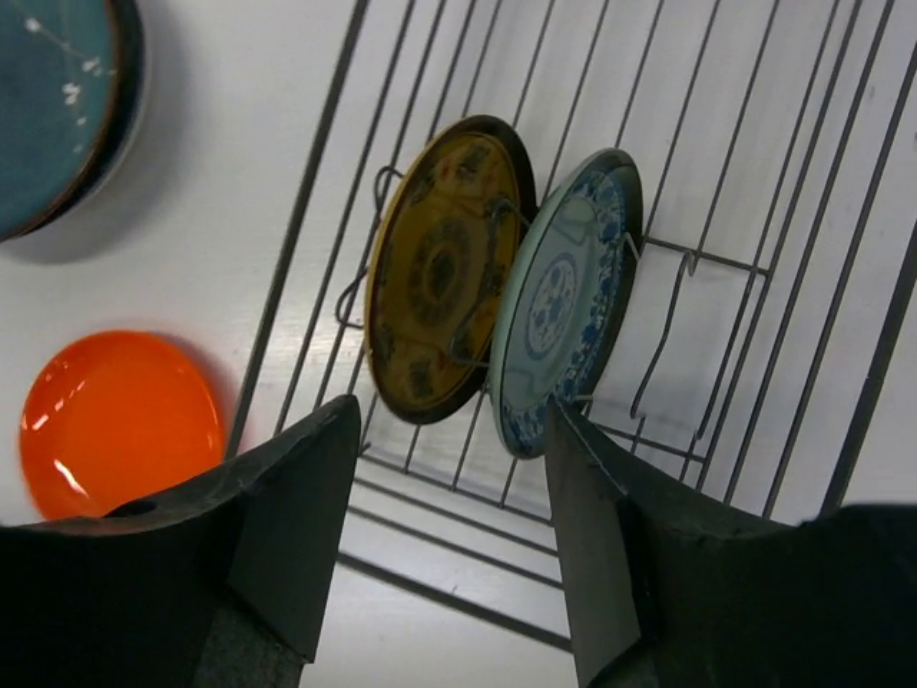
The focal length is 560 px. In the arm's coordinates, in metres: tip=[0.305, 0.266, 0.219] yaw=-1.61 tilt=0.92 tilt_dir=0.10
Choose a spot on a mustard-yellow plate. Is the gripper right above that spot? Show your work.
Mustard-yellow plate: pixel (444, 254)
Where the gripper would land: (490, 396)
Error right in the picture ≈ -0.029 m
Error up in the picture ≈ 0.064 m
Picture right, in the arm's axes = (cos(yaw), sin(yaw)) = (cos(-1.61), sin(-1.61)) = (-0.039, -0.999)
Picture up, in the arm's axes = (-sin(yaw), cos(yaw)) = (0.999, -0.039)
Move = error right * picture right + error up * picture up = -0.029 * (-0.039, -0.999) + 0.064 * (0.999, -0.039) = (0.065, 0.026) m
New position = tip + move = (0.305, 0.266) + (0.065, 0.026) = (0.370, 0.292) m
Length of the move = sqrt(0.065^2 + 0.026^2) = 0.070 m
Lined up (within 0.02 m)? 0.070 >= 0.02, so no
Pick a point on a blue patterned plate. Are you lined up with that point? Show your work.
Blue patterned plate: pixel (570, 275)
Where the gripper would land: (490, 396)
Error right in the picture ≈ 0.030 m
Error up in the picture ≈ 0.055 m
Picture right, in the arm's axes = (cos(yaw), sin(yaw)) = (cos(-1.61), sin(-1.61)) = (-0.039, -0.999)
Picture up, in the arm's axes = (-sin(yaw), cos(yaw)) = (0.999, -0.039)
Move = error right * picture right + error up * picture up = 0.030 * (-0.039, -0.999) + 0.055 * (0.999, -0.039) = (0.054, -0.032) m
New position = tip + move = (0.305, 0.266) + (0.054, -0.032) = (0.359, 0.234) m
Length of the move = sqrt(0.054^2 + (-0.032)^2) = 0.063 m
Lined up (within 0.02 m)? 0.063 >= 0.02, so no
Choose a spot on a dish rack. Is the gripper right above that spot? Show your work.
Dish rack: pixel (762, 115)
Where the gripper would land: (490, 396)
Error right in the picture ≈ 0.140 m
Error up in the picture ≈ 0.156 m
Picture right, in the arm's axes = (cos(yaw), sin(yaw)) = (cos(-1.61), sin(-1.61)) = (-0.039, -0.999)
Picture up, in the arm's axes = (-sin(yaw), cos(yaw)) = (0.999, -0.039)
Move = error right * picture right + error up * picture up = 0.140 * (-0.039, -0.999) + 0.156 * (0.999, -0.039) = (0.150, -0.146) m
New position = tip + move = (0.305, 0.266) + (0.150, -0.146) = (0.455, 0.120) m
Length of the move = sqrt(0.150^2 + (-0.146)^2) = 0.209 m
Lined up (within 0.02 m)? 0.209 >= 0.02, so no
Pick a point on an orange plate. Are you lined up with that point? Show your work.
Orange plate: pixel (122, 423)
Where the gripper would land: (490, 396)
Error right in the picture ≈ -0.267 m
Error up in the picture ≈ -0.029 m
Picture right, in the arm's axes = (cos(yaw), sin(yaw)) = (cos(-1.61), sin(-1.61)) = (-0.039, -0.999)
Picture up, in the arm's axes = (-sin(yaw), cos(yaw)) = (0.999, -0.039)
Move = error right * picture right + error up * picture up = -0.267 * (-0.039, -0.999) + (-0.029) * (0.999, -0.039) = (-0.019, 0.268) m
New position = tip + move = (0.305, 0.266) + (-0.019, 0.268) = (0.286, 0.534) m
Length of the move = sqrt((-0.019)^2 + 0.268^2) = 0.269 m
Lined up (within 0.02 m)? 0.269 >= 0.02, so no
